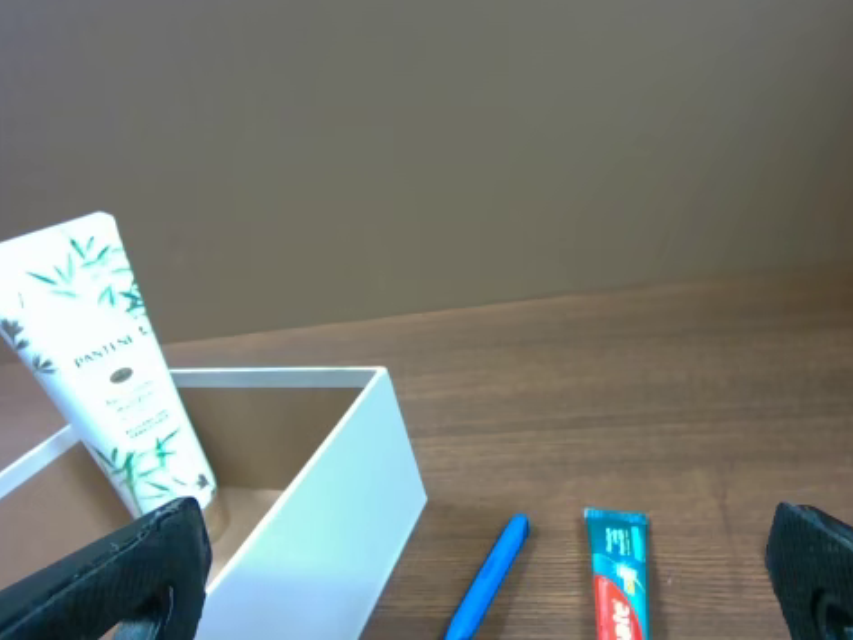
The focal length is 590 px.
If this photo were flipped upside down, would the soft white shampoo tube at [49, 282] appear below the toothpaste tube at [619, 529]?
yes
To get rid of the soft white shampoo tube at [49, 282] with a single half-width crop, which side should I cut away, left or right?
left
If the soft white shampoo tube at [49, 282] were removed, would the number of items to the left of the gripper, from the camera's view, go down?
yes
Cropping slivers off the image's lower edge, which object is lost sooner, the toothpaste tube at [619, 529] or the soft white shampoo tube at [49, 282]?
the toothpaste tube
